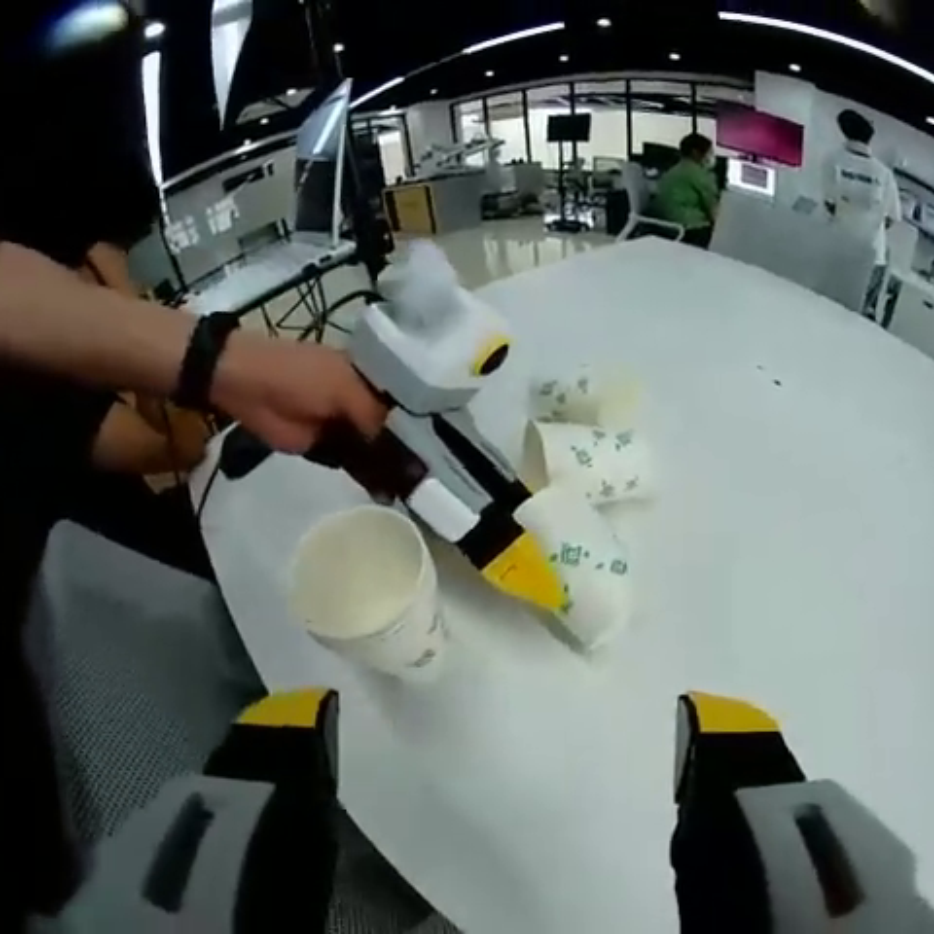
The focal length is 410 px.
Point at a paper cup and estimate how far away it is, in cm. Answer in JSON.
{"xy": [573, 534], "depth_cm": 22.8}
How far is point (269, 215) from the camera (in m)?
3.842
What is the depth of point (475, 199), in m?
3.928
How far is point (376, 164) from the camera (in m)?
4.076
